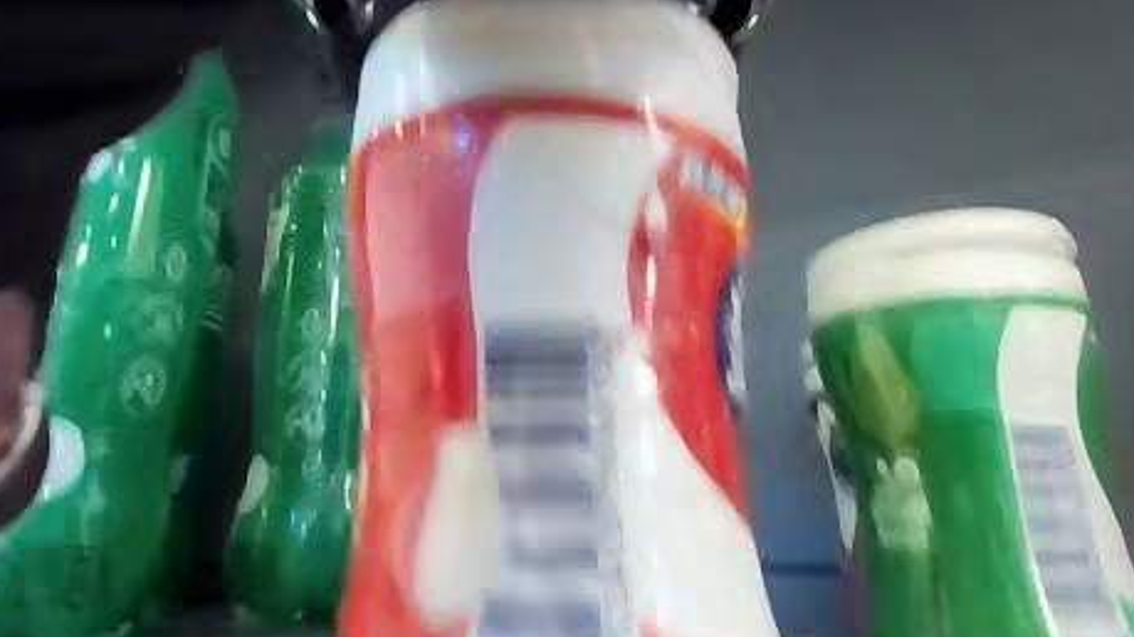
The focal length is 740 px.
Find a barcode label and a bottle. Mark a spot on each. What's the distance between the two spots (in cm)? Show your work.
Barcode label: at (1068, 524), depth ≈ 13.1 cm
Bottle: at (90, 564), depth ≈ 19.2 cm
Gap across the image ≈ 20.9 cm
Depth gap = 19.2 − 13.1 = 6.1 cm
Total distance = √(gap across the image² + depth gap²) = √(20.9² + 6.1²) = 21.8 cm
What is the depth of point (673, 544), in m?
0.066
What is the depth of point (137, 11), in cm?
6.2
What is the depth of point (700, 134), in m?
0.085
